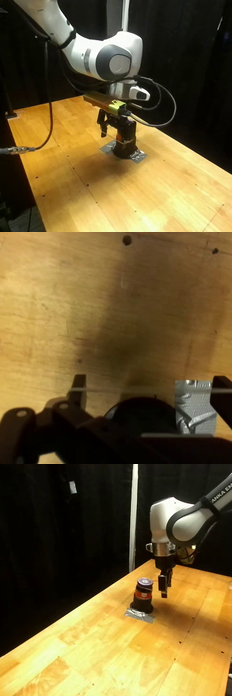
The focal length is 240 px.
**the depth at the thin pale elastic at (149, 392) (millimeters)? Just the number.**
265

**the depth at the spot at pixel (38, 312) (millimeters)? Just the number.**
248

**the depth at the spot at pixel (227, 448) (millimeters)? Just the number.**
92

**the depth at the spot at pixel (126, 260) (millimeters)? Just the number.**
244

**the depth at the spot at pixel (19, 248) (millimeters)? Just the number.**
238

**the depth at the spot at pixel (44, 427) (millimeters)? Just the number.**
108

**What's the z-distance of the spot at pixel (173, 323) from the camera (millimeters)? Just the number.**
256

